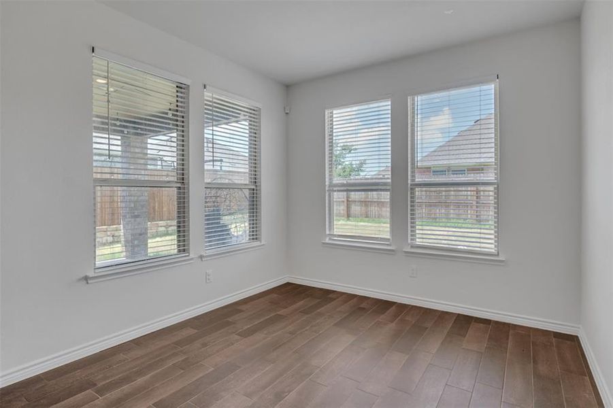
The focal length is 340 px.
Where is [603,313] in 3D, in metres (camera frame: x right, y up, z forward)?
(1.82, -0.67, 2.08)

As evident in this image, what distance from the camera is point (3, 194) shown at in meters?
2.18

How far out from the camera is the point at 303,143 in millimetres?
4551

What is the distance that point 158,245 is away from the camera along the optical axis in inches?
124

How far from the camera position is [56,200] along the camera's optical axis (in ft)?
8.00

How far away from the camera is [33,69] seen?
232 centimetres

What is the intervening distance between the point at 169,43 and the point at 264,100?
4.45ft

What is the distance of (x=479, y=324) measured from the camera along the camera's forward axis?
3.20 meters

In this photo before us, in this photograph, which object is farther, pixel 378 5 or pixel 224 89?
pixel 224 89

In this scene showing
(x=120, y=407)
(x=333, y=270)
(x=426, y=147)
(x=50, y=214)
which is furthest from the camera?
(x=333, y=270)

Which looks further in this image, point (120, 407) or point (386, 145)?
point (386, 145)

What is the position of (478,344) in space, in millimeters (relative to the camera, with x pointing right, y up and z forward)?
(1402, -1144, 2775)

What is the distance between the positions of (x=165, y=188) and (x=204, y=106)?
37.7 inches

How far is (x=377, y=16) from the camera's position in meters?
2.87

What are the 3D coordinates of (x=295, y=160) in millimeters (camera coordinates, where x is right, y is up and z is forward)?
(-148, 596, 4629)

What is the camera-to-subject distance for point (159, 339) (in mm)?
2889

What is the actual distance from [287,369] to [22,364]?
1762 millimetres

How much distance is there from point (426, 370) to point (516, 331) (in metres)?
1.22

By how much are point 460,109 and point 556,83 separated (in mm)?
787

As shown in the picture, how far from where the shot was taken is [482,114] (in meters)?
3.35

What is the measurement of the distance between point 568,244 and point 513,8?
2.03 meters

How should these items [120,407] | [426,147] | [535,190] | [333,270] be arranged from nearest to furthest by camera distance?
1. [120,407]
2. [535,190]
3. [426,147]
4. [333,270]

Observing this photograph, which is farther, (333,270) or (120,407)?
(333,270)
